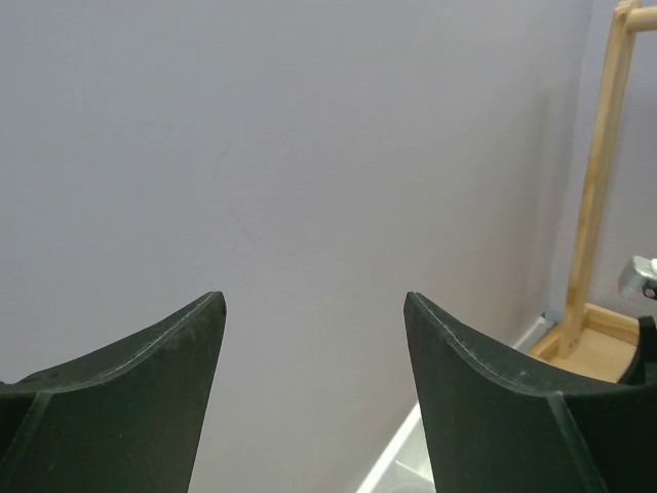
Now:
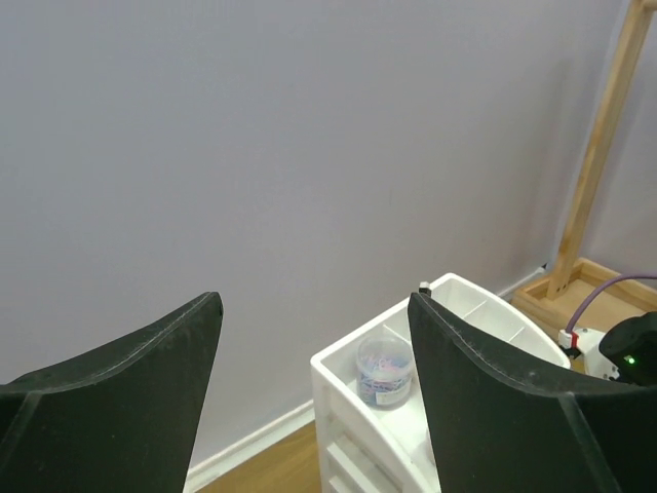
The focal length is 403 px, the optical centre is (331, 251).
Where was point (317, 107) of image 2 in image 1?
[265, 176]
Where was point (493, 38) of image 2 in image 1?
[470, 73]
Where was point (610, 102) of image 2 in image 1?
[603, 134]
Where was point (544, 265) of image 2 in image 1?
[543, 314]
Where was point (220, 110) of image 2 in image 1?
[115, 198]
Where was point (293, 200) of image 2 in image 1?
[244, 305]
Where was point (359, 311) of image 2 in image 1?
[349, 422]
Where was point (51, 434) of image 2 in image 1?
on the gripper
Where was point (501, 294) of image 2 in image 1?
hidden
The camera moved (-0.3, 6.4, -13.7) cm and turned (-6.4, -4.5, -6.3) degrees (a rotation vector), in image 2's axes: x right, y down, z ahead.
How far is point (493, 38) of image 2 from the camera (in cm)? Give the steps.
Same point in image 1: (470, 73)
Lens distortion: small
Without the rotation = (470, 73) rotated by (6.4, 4.5, 6.3) degrees = (539, 29)
Disparity in x = 539 - 493 = 46 px
Pixels from centre = 539 - 331 = 208 px
Depth = (focal length * move right - pixels from centre * move ahead) / disparity = (403 * (-0.3) - 208 * (-13.7)) / 46 = (-120.9 - (-2849.6)) / 46 = 2728.7 / 46 = 59.3 cm
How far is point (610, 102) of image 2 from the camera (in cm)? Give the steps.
Same point in image 1: (603, 134)
Lens distortion: small
Without the rotation = (603, 134) rotated by (6.4, 4.5, 6.3) degrees = (679, 110)
Disparity in x = 679 - 610 = 69 px
Pixels from centre = 679 - 331 = 348 px
Depth = (focal length * move right - pixels from centre * move ahead) / disparity = (403 * (-0.3) - 348 * (-13.7)) / 69 = (-120.9 - (-4767.6)) / 69 = 4646.7 / 69 = 67.3 cm
